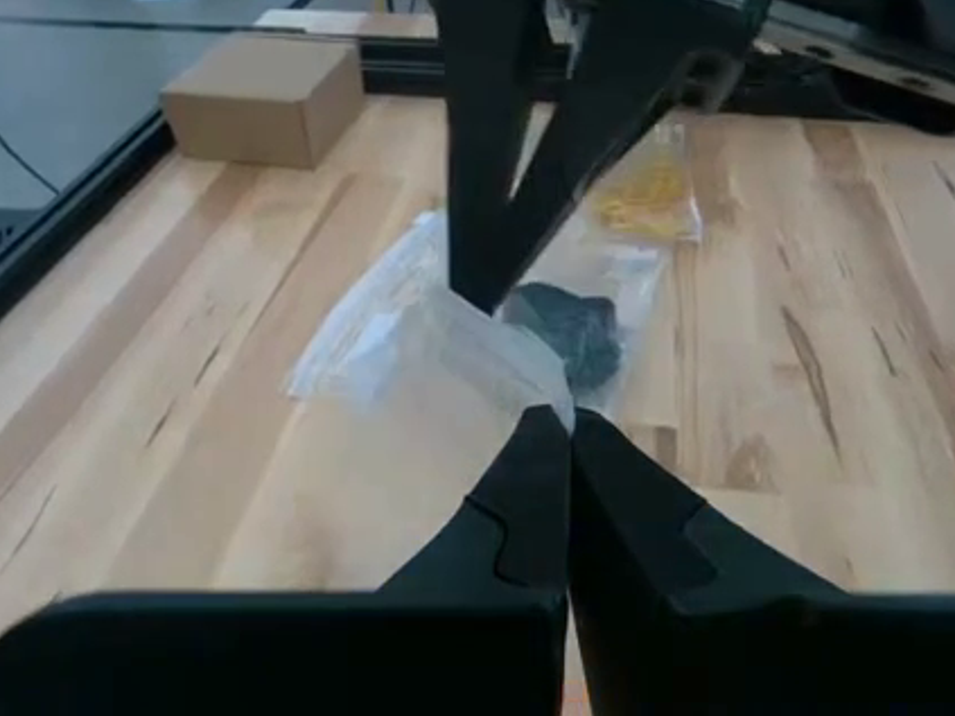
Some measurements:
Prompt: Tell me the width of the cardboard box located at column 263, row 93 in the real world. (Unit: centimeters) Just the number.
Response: 13.8

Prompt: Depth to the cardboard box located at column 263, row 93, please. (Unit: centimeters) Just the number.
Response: 48.5

